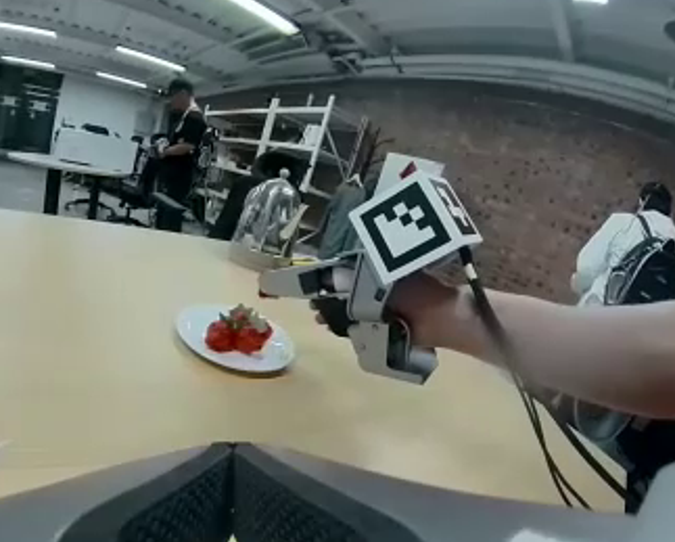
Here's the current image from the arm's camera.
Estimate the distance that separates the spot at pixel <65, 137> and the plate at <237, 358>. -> I'd say 2.47 m.
